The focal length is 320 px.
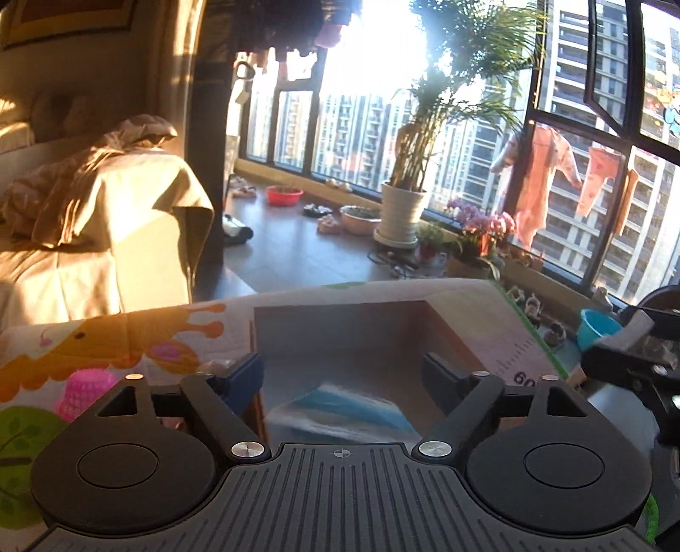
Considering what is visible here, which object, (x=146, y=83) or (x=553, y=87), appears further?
(x=553, y=87)

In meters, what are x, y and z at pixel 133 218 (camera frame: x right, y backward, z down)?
(-0.521, -0.670, -0.154)

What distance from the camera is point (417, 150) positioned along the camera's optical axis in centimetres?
190.4

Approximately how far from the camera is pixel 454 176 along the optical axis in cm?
206.5

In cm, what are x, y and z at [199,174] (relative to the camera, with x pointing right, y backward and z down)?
(-62.2, -125.3, -46.4)

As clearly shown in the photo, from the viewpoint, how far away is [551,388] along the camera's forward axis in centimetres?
7.9

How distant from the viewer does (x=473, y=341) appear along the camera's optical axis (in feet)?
1.302

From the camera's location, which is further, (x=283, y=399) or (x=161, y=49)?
(x=161, y=49)

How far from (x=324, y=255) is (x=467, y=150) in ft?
4.037

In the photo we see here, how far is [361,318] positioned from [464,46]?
6.435ft

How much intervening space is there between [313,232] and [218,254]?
2.898ft

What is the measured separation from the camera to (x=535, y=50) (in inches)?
50.27

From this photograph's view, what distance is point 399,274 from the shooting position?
184.2cm

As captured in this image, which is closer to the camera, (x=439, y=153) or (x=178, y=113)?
(x=178, y=113)

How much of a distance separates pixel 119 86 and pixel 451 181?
2099 mm

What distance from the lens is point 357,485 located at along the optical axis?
0.050 metres

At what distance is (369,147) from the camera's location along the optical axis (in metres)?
2.654
